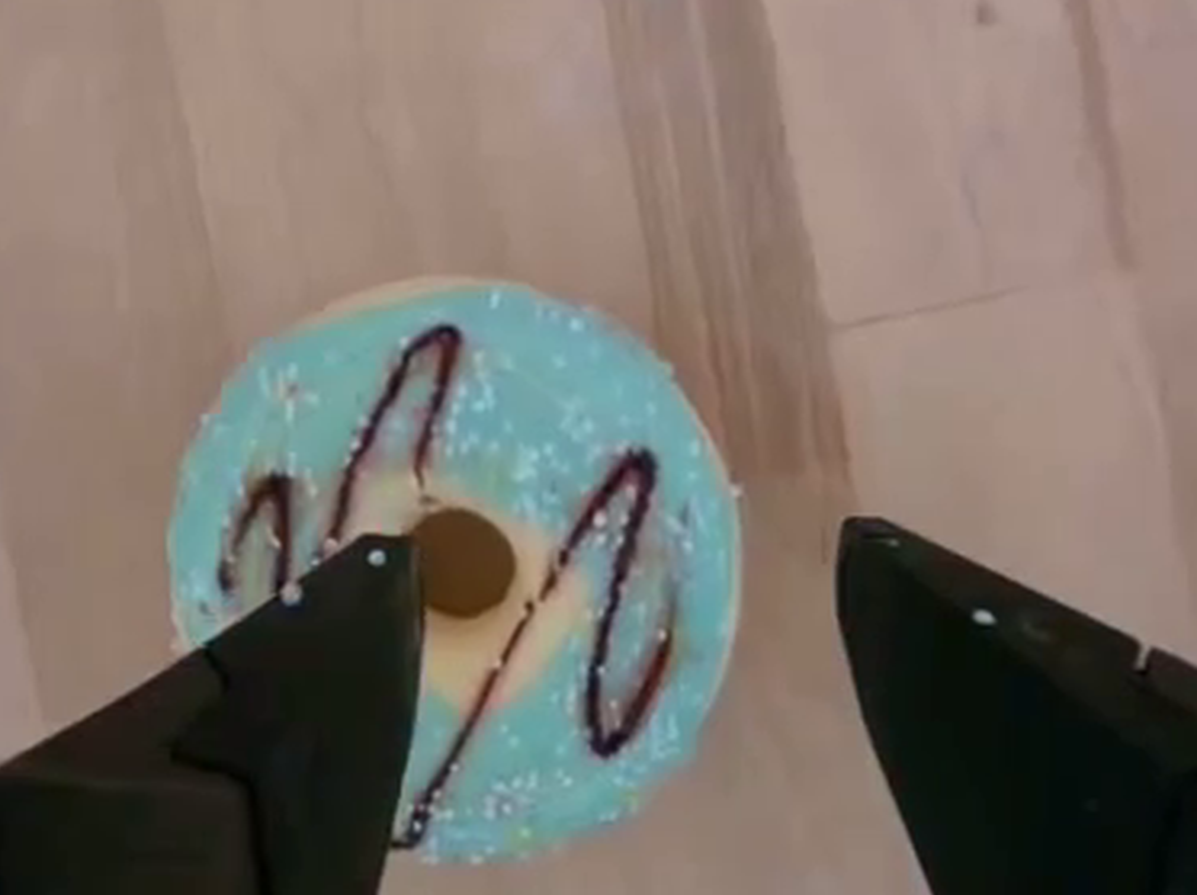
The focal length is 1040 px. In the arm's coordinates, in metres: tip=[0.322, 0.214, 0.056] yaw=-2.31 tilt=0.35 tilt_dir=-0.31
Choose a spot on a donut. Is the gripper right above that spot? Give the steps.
Donut: pixel (454, 418)
Spot straight below the gripper: (647, 512)
Error right in the picture ≈ -0.026 m
Error up in the picture ≈ 0.012 m
Picture right, in the arm's axes = (cos(yaw), sin(yaw)) = (cos(-2.31), sin(-2.31)) = (-0.674, -0.739)
Picture up, in the arm's axes = (-sin(yaw), cos(yaw)) = (0.739, -0.674)
Move = error right * picture right + error up * picture up = -0.026 * (-0.674, -0.739) + 0.012 * (0.739, -0.674) = (0.026, 0.011) m
Goal = tip + move = (0.322, 0.214) + (0.026, 0.011) = (0.348, 0.225) m
Length of the move = sqrt(0.026^2 + 0.011^2) = 0.028 m
Lined up (within 0.02 m)? 0.028 >= 0.02, so no
